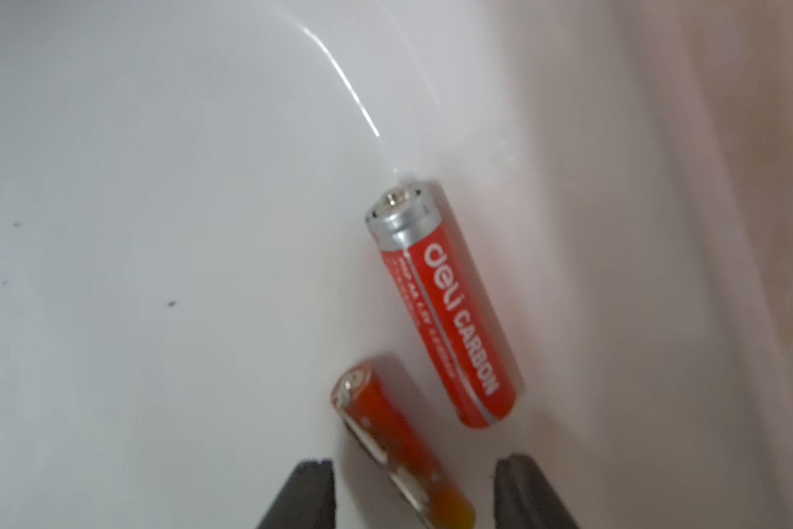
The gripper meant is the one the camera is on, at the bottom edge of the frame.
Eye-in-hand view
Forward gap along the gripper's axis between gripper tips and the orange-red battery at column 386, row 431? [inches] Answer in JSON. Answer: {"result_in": 0.5}
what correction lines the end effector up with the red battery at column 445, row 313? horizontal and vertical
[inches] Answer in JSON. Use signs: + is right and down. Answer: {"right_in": 0.3, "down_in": -1.1}
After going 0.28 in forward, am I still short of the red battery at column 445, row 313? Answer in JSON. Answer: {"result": true}
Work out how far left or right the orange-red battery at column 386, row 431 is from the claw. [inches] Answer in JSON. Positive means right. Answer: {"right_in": -0.2}
